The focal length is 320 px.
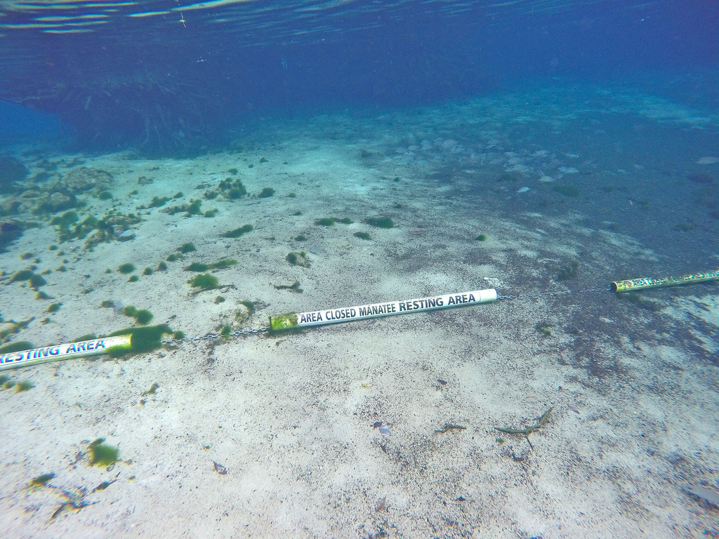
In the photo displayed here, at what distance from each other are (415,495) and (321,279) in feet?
12.8

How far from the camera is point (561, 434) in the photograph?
143 inches

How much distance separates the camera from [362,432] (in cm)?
372

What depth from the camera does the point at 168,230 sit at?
841cm

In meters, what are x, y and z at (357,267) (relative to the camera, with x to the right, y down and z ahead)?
(-0.04, -0.04, 6.57)

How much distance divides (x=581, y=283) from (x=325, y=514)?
5.93m

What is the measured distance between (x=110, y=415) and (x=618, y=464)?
232 inches

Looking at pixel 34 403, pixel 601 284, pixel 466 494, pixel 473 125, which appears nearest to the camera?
pixel 466 494

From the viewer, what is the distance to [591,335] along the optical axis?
4980 millimetres

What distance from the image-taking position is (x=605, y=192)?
1054 cm

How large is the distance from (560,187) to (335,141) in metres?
11.4

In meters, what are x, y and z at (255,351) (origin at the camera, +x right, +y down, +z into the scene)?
(-1.56, 1.22, 4.75)

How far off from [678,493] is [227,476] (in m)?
4.53

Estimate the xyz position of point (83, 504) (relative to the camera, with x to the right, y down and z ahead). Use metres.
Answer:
(-2.73, 2.33, 3.15)

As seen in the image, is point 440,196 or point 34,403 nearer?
point 34,403

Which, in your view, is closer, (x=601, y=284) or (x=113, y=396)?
(x=113, y=396)

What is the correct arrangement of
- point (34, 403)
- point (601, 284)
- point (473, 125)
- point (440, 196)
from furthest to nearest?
point (473, 125), point (440, 196), point (601, 284), point (34, 403)

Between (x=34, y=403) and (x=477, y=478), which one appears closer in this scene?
(x=477, y=478)

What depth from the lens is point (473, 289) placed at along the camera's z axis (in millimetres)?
5945

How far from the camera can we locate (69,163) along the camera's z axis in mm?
16344

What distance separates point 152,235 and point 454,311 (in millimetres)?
7646

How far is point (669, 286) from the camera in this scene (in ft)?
19.6

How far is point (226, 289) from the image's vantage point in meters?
5.91
